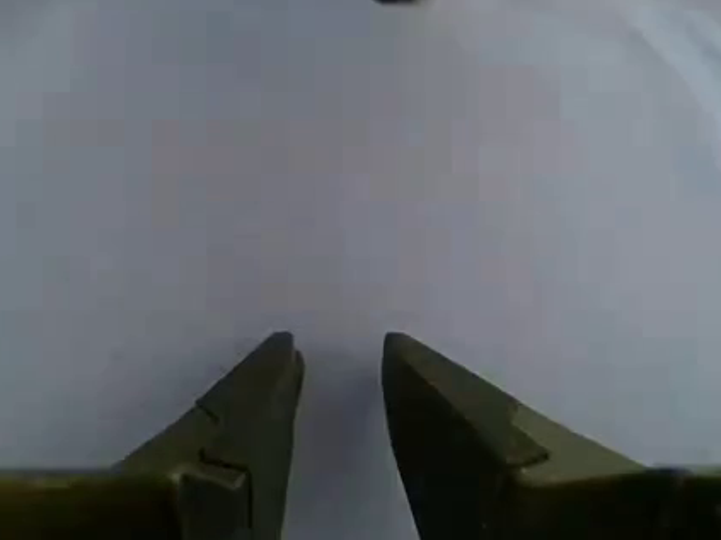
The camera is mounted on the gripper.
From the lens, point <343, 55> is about 0.131 m away.
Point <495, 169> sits 0.129 m from the camera.
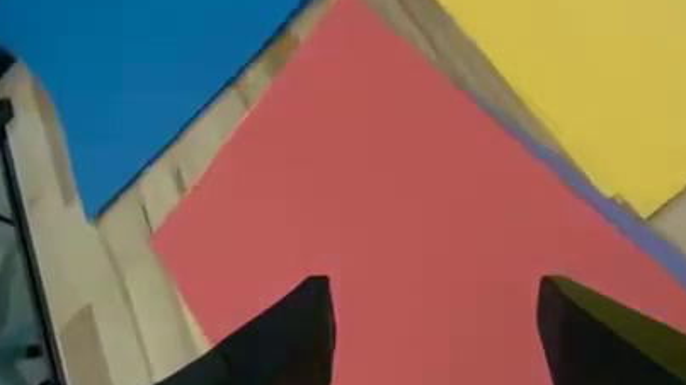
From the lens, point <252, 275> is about 0.369 m away.
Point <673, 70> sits 0.246 m from the camera.
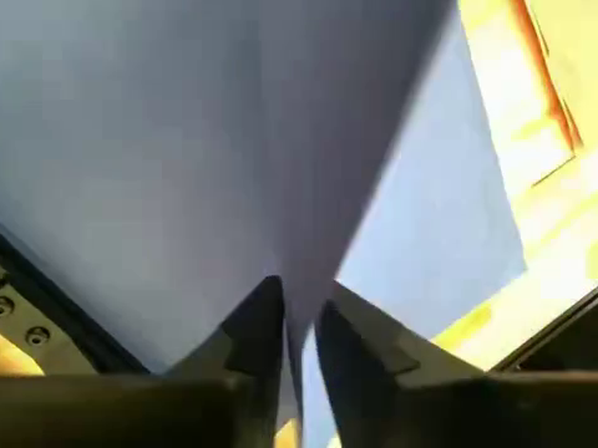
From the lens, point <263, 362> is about 0.062 m away.
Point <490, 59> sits 0.216 m from the camera.
